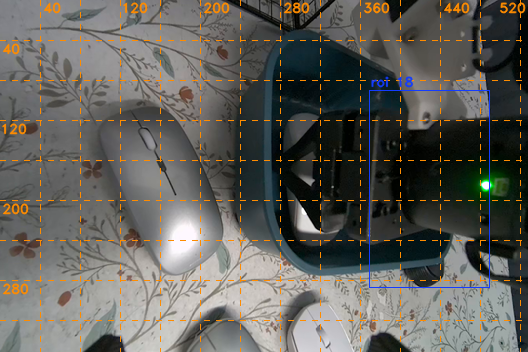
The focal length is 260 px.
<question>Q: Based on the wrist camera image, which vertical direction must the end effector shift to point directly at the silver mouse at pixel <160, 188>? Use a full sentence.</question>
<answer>As shown by the wrist cam, the gripper reaches the silver mouse at pixel <160, 188> in aim by moving up.</answer>
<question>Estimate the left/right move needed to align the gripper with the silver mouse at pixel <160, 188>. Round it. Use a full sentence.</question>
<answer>The lateral shift required before the jaws line up with the silver mouse at pixel <160, 188> is 5 cm left.</answer>
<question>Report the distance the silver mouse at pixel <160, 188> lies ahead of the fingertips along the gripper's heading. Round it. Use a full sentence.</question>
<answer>The remaining forward travel before the fingers are even with the silver mouse at pixel <160, 188> is 9 cm.</answer>
